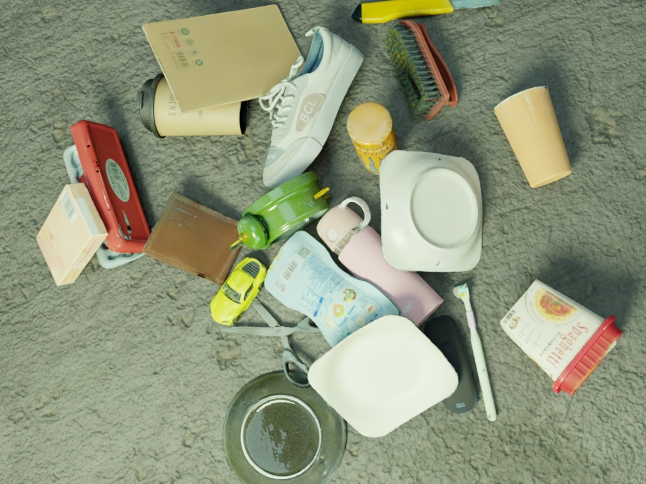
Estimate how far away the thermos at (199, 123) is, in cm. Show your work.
Opposite edges: (136, 97), (245, 131)
Real span parallel to the image plane ≈ 16.6 cm
Span in the image = √((245 - 136)² + (131 - 97)²) = 114 px
Focal length ≈ 660 px
Distance = focal length · real span / span in the image = 660 · 16.6 / 114 = 96.1 cm
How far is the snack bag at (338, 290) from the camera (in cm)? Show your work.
Opposite edges: (297, 231), (394, 314)
Real span parallel to the image plane ≈ 17.5 cm
Span in the image = √((394 - 297)² + (314 - 231)²) = 128 px
Distance = focal length · real span / span in the image = 660 · 17.5 / 128 = 90.2 cm
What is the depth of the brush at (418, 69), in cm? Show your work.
Opposite edges: (398, 21), (437, 114)
Real span parallel to the image plane ≈ 14.4 cm
Span in the image = √((437 - 398)² + (114 - 21)²) = 101 px
Distance = focal length · real span / span in the image = 660 · 14.4 / 101 = 94.1 cm
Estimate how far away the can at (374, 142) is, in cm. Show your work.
Opposite edges: (352, 110), (379, 172)
Real span parallel to the image plane ≈ 9.2 cm
Span in the image = √((379 - 352)² + (172 - 110)²) = 68 px
Distance = focal length · real span / span in the image = 660 · 9.2 / 68 = 89.3 cm
